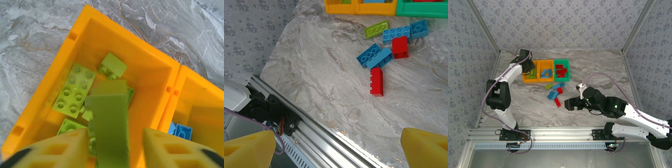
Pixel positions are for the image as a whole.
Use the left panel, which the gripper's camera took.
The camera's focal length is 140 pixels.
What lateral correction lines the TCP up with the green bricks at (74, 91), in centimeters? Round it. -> Left 5 cm
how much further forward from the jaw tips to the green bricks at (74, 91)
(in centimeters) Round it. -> Roughly 8 cm
